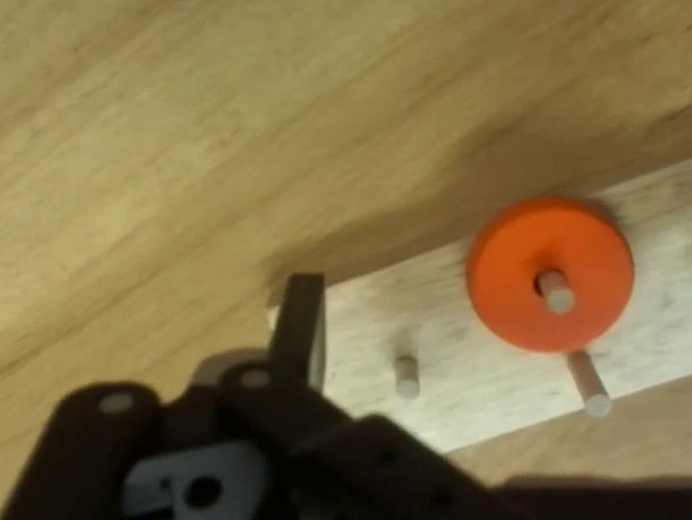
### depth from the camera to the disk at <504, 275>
Around 18.6 centimetres.

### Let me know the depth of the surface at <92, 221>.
Roughly 20.1 centimetres from the viewpoint.

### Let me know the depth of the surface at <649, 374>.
That's 20.3 centimetres.

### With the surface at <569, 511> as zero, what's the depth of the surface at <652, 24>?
About 8.2 centimetres.

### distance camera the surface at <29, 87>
18.9 centimetres, roughly.

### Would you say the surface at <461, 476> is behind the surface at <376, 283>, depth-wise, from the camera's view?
No.

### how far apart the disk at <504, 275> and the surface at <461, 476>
That's roughly 10.1 centimetres.

